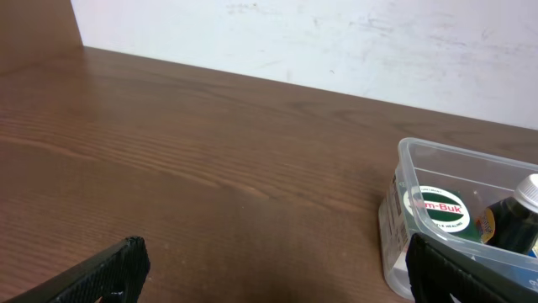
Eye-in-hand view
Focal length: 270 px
<question>How should I move, left or right, to get my gripper in line with the container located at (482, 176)?
(A) right (B) left</question>
<answer>(A)</answer>
<question>gripper pushed 8 cm where it points... still short of the container?
(A) No (B) Yes</question>
<answer>(B)</answer>
